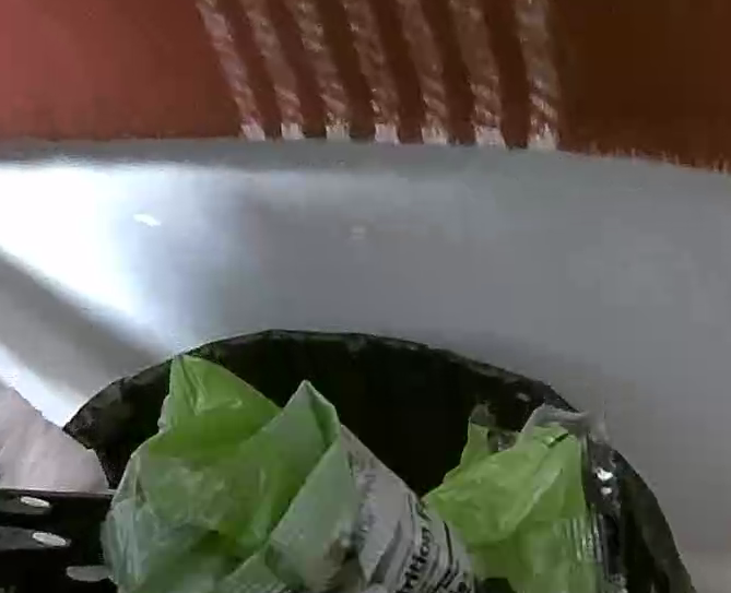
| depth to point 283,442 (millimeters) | 118 |
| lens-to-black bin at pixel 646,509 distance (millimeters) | 253 |
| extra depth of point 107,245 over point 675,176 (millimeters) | 190 |
